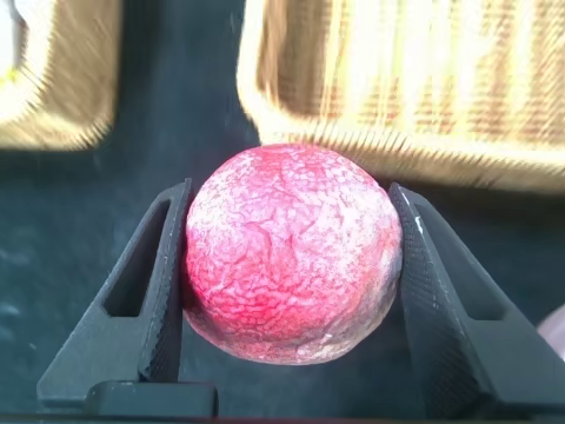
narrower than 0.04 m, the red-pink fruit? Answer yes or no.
No.

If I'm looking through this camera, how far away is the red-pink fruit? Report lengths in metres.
0.093 m.

